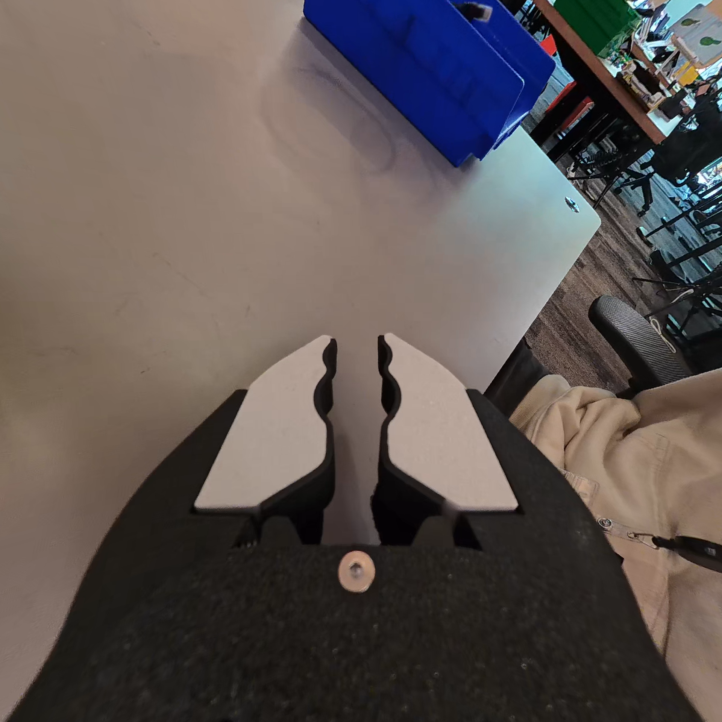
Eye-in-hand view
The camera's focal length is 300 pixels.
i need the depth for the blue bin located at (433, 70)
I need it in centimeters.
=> 33.5 centimeters
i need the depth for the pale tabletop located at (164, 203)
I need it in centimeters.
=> 19.5 centimeters
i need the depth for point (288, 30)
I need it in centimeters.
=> 34.6 centimeters
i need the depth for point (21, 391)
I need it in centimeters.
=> 13.1 centimeters
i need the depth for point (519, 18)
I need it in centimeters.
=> 294.4 centimeters
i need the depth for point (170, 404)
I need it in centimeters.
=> 15.4 centimeters
